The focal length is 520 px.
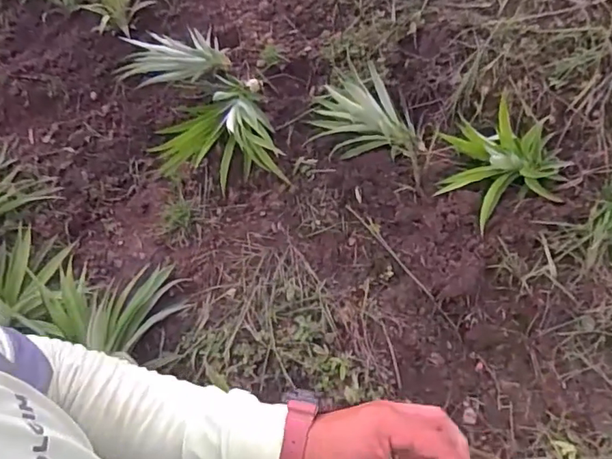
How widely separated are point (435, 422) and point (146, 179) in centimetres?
144.8

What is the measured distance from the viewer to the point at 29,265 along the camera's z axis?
156.1cm

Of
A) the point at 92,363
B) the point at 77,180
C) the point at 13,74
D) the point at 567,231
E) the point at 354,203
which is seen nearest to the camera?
the point at 92,363

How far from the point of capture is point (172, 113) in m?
1.709

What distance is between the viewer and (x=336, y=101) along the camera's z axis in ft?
5.205

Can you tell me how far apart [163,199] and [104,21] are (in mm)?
746

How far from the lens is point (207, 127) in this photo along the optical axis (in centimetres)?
158.5

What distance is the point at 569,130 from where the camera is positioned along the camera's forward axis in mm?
1461

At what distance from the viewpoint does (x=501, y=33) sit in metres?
1.557

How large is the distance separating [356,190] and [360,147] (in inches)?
5.18

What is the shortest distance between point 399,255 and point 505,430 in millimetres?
497

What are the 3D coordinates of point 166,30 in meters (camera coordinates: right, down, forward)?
(-0.499, -0.712, 1.876)

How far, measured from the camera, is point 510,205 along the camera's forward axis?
4.699 feet

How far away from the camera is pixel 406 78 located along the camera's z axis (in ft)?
5.343

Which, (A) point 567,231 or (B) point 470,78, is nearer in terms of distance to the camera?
(A) point 567,231

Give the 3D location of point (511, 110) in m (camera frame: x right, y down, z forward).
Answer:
(0.594, -0.344, 1.513)

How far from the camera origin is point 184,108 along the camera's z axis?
5.480 ft

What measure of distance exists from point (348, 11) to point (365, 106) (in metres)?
0.460

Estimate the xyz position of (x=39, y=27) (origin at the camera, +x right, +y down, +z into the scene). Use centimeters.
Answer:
(-103.6, -78.4, 203.8)

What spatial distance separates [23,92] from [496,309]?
1713 mm

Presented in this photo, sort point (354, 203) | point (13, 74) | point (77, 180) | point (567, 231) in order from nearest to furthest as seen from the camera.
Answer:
1. point (567, 231)
2. point (354, 203)
3. point (77, 180)
4. point (13, 74)

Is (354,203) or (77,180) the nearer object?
(354,203)

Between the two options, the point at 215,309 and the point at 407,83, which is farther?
the point at 407,83
